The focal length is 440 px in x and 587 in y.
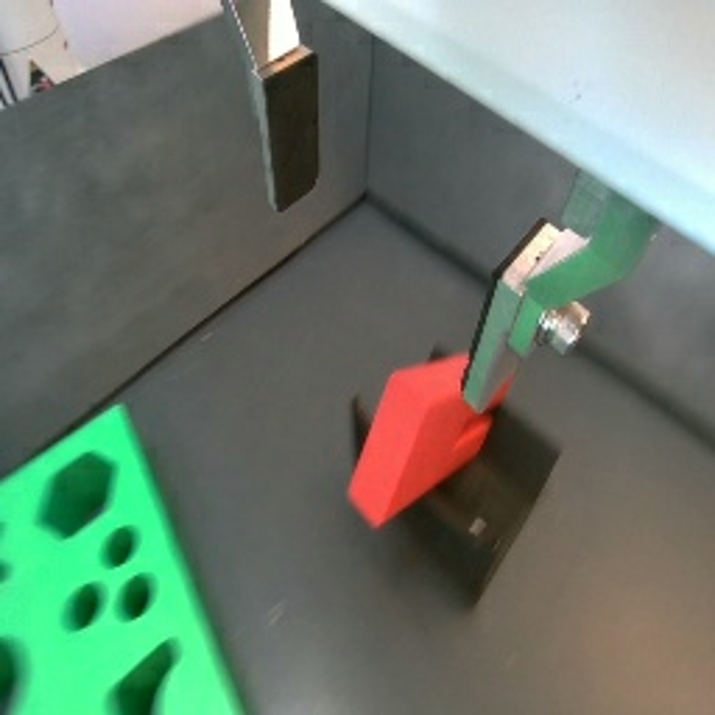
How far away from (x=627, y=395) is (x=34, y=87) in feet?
2.26

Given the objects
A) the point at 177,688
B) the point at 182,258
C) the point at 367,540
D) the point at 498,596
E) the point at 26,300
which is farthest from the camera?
the point at 182,258

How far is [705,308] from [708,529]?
0.14 meters

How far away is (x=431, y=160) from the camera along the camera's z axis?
51.3 centimetres

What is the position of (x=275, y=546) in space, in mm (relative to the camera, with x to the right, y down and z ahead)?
(-57, 108, 339)

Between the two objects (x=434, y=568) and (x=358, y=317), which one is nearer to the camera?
(x=434, y=568)

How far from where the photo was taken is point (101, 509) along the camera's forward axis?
14.20 inches

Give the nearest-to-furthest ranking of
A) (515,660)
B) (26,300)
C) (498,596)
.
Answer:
(515,660), (498,596), (26,300)

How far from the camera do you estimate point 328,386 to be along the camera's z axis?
1.362ft

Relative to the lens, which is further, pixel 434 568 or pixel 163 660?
pixel 434 568

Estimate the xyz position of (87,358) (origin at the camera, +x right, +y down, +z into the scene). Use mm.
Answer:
(-243, -1, 405)

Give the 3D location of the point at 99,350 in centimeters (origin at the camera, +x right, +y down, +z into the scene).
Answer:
(-23.6, -0.7, 41.0)

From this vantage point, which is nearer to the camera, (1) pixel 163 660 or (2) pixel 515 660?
(1) pixel 163 660

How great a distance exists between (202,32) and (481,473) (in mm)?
438

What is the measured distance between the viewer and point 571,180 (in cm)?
43.1

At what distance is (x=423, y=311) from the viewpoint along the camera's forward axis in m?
0.46

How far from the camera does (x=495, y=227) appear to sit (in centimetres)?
46.8

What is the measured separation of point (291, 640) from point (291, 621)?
0.01 m

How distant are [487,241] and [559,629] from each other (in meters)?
0.29

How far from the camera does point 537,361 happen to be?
42.0 cm

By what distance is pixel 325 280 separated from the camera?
492 millimetres

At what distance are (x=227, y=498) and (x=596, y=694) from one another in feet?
0.93

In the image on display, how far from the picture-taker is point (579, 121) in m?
0.07
